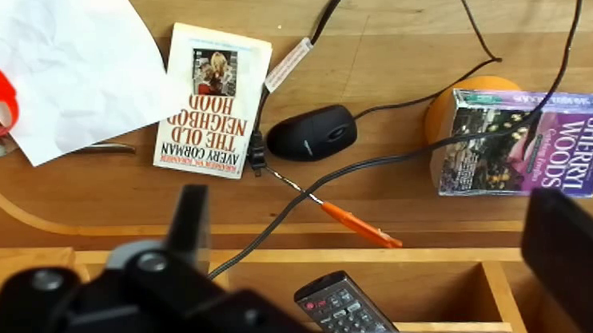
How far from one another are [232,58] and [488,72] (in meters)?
0.279

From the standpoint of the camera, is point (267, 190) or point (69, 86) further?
point (267, 190)

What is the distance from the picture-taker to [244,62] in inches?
24.46

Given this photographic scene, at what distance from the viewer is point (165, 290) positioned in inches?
4.19

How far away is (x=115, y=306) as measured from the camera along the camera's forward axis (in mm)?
110

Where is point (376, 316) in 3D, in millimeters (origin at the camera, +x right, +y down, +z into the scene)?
(64, 122, 490)

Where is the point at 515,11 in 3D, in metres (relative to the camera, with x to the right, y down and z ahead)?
(0.221, -0.158, 0.609)

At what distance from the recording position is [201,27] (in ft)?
1.999

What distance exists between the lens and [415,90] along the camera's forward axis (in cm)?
66.5

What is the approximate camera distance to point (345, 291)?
483 mm

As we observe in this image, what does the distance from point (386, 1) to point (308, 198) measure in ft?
0.893

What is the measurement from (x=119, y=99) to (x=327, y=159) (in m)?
0.257

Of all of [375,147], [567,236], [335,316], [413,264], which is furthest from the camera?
[375,147]

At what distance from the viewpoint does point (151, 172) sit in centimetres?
72.3

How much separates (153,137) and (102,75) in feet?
0.322

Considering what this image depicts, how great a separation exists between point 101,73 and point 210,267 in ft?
0.801

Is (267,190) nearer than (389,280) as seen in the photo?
No

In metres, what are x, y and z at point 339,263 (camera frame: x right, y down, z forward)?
(0.042, 0.097, 0.602)

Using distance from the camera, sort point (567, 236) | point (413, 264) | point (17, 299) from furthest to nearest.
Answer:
1. point (413, 264)
2. point (567, 236)
3. point (17, 299)

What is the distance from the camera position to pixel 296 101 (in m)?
0.669

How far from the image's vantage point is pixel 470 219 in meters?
0.785

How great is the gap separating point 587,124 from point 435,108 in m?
0.147

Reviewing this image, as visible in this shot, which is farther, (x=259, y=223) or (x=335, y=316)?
(x=259, y=223)
